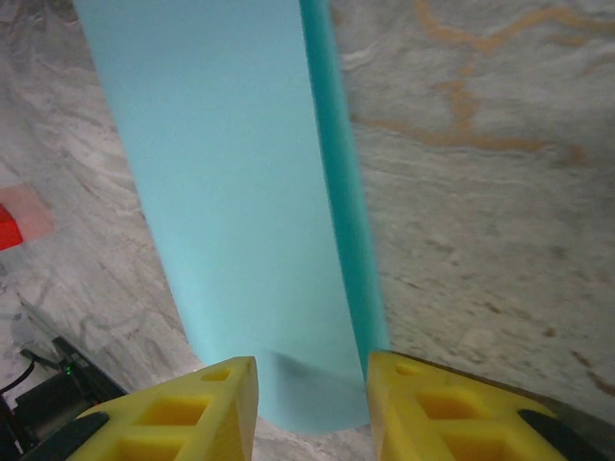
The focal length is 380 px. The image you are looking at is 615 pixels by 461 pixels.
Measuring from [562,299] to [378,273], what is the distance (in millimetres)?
35

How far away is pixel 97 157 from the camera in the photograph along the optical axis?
16.6 cm

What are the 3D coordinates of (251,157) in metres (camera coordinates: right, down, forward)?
(-0.014, -0.018, 0.094)

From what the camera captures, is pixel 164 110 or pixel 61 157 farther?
pixel 61 157

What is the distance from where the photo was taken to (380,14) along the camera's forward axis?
0.204ft

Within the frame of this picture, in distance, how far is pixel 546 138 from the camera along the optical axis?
0.054 m

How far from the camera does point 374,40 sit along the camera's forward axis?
0.065m

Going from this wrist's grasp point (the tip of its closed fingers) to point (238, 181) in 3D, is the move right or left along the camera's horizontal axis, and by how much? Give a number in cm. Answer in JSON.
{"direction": "left", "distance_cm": 2.0}

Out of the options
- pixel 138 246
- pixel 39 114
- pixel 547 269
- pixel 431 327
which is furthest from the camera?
pixel 39 114

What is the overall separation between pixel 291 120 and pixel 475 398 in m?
0.066

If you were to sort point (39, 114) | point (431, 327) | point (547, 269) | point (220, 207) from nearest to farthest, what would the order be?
point (547, 269), point (431, 327), point (220, 207), point (39, 114)

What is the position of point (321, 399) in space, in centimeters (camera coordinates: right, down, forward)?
(0.4, 5.2, 11.6)

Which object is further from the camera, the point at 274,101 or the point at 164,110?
the point at 164,110

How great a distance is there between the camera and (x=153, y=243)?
0.532ft

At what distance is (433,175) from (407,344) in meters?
0.042

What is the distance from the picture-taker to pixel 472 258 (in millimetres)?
69

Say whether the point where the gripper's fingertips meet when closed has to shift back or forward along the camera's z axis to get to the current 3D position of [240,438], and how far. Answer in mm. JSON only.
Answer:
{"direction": "back", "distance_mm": 18}

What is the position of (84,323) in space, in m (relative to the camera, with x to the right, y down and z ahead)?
(-0.203, 0.083, 0.336)

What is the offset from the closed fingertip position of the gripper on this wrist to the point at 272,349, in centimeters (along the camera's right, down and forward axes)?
(-1.3, 0.3, 2.8)

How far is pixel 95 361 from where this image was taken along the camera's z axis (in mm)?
379

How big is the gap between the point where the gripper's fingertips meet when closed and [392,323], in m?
0.024

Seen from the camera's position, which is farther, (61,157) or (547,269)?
(61,157)

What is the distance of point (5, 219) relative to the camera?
0.358 metres

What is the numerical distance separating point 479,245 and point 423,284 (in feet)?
0.051

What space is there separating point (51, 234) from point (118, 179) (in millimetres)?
172

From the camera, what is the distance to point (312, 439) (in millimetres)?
136
